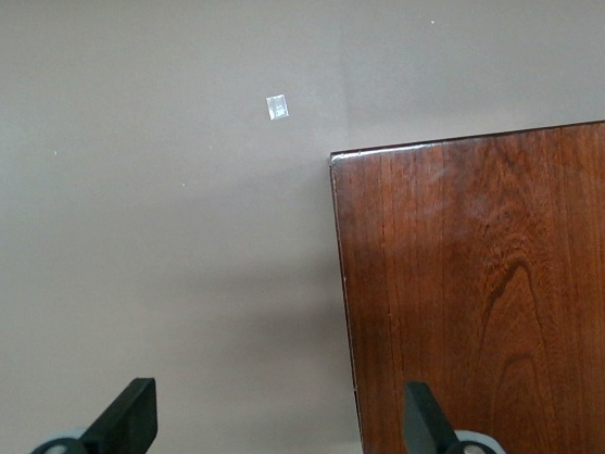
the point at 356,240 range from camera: 15 inches
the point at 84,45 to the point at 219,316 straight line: 16 inches
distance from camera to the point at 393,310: 15 inches
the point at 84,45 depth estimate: 22 inches
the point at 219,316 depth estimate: 24 inches
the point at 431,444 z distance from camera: 4 inches
